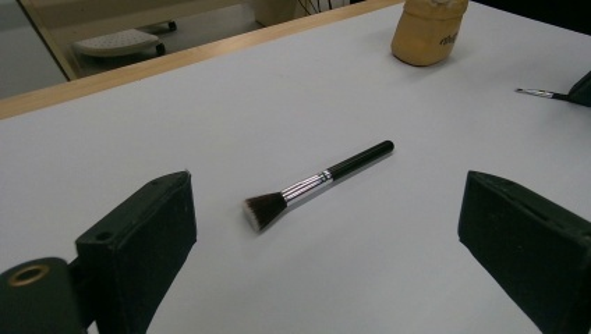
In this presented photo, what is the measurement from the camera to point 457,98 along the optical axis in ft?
1.13

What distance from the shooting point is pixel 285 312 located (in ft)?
0.60

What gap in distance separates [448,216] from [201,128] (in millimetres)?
241

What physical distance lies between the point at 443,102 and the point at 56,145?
1.340 ft

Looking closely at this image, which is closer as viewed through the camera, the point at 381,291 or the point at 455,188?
the point at 381,291

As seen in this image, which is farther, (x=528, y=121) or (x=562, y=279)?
(x=528, y=121)

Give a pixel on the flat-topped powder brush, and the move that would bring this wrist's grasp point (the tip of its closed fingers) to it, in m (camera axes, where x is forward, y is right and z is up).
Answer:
[317, 184], offset (0.133, 0.008, -0.008)

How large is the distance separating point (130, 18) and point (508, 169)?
1428 millimetres

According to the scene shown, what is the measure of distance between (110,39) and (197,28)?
1.816ft

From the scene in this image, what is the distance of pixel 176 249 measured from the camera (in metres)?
0.08

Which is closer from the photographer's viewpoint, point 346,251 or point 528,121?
point 346,251

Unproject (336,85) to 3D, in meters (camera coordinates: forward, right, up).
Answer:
(0.365, 0.051, 0.098)

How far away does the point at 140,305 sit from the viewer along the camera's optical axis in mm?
67

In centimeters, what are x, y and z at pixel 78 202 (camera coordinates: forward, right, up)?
(24.4, -17.6, -3.0)

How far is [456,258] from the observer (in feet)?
0.68

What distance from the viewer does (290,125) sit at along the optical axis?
12.26 inches

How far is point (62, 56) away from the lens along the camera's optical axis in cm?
114.6

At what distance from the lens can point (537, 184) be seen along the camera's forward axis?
253mm
